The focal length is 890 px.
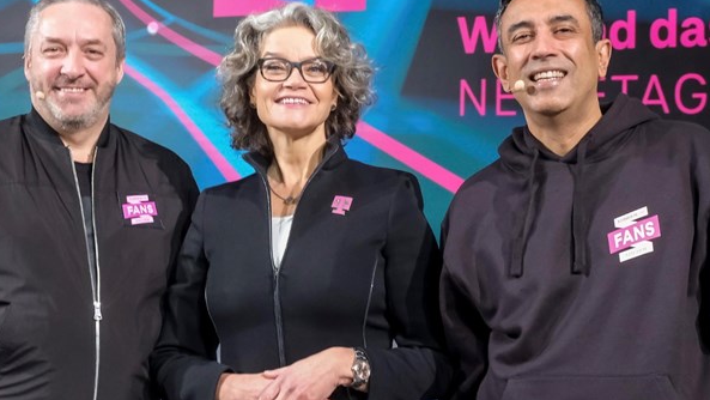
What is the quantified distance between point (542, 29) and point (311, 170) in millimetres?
567

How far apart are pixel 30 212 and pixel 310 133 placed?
2.05 feet

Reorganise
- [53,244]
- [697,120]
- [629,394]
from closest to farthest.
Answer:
1. [629,394]
2. [53,244]
3. [697,120]

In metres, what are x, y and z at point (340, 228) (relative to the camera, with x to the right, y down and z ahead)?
(-0.03, 0.06, 1.83)

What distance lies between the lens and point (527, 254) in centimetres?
171

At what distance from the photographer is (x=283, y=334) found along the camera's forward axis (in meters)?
1.77

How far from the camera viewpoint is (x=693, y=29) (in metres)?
3.58

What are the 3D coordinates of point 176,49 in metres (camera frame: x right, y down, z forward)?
(-0.83, -0.70, 4.12)

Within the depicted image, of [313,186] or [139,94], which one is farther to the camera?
[139,94]

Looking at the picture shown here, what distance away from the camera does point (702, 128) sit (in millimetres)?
1746

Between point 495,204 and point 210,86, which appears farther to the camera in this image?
point 210,86

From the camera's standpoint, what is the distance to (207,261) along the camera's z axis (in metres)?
1.93

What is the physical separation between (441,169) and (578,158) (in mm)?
2064

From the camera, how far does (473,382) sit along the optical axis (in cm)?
183

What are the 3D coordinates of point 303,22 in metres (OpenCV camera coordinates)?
(-0.11, -0.39, 1.97)

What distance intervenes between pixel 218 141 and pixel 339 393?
2.44 meters

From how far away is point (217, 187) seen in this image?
203 cm

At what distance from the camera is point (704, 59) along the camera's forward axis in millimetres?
3579

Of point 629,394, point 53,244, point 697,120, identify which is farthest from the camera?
point 697,120

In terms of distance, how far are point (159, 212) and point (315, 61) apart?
496mm

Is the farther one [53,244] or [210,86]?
[210,86]

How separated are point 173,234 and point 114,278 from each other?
0.59 feet

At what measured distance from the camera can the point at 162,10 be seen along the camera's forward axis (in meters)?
4.17
